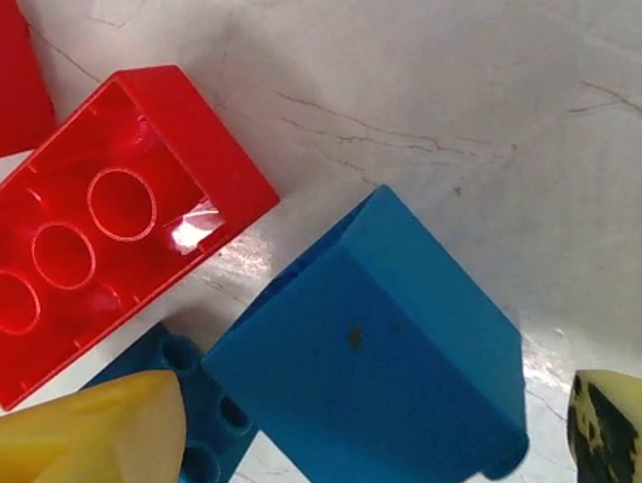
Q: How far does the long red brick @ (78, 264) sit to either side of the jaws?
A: Something like 5.3 cm left.
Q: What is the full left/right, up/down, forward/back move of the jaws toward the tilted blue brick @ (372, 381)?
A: 0.0 cm left, 0.8 cm up and 0.4 cm back, gripper frame.
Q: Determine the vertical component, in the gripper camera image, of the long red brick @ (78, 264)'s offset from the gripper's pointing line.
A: 1.0 cm up in the tool frame.
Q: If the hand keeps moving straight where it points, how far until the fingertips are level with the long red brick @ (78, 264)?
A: 2.2 cm forward.
